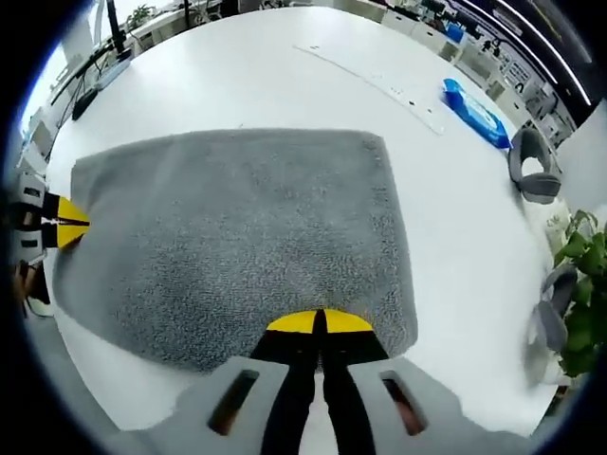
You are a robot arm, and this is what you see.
camera range to the table at <237, 76> = 19.9 cm
viewer distance to the towel at <237, 227> = 12.7 cm
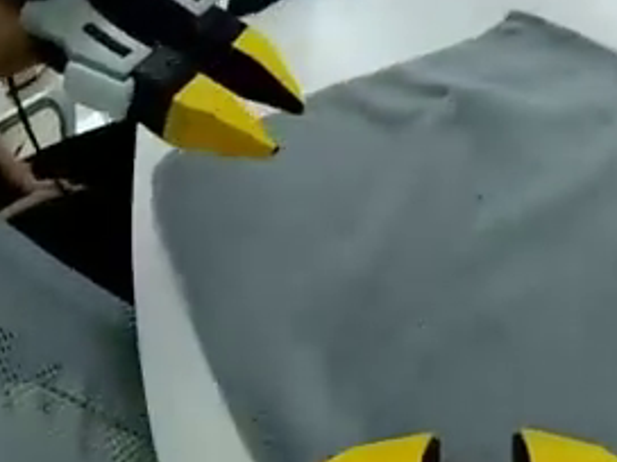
camera range to the point at <332, 445> = 16.6 cm
viewer distance to the point at <420, 141> = 27.2 cm
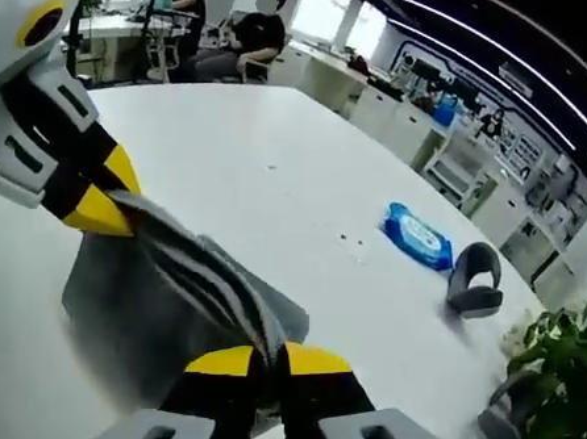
camera range to the towel at <187, 270> = 13.2 cm
viewer distance to the table at <259, 191> = 47.9 cm
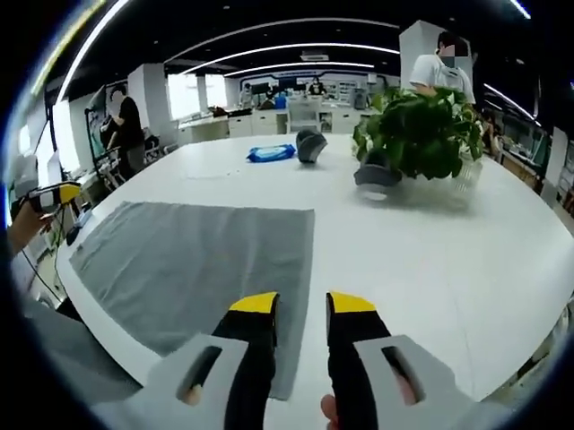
camera range to the towel at <192, 263> = 27.4 cm
viewer distance to the blue wipes pack at <270, 153> = 66.9 cm
